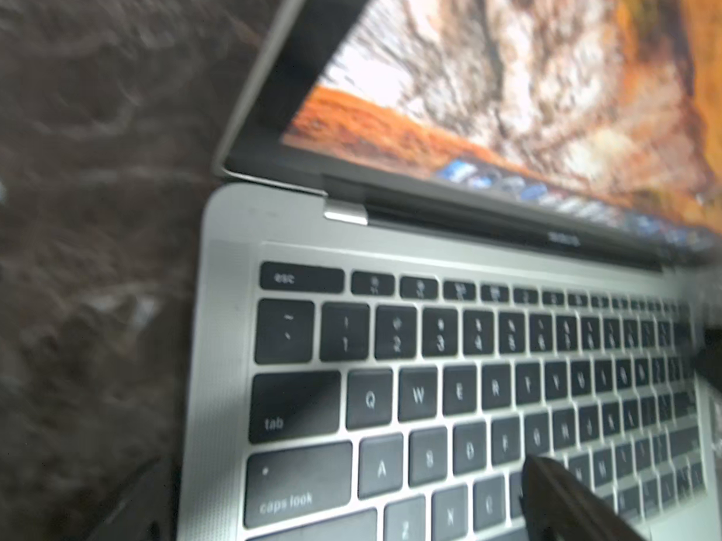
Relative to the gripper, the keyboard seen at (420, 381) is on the right.
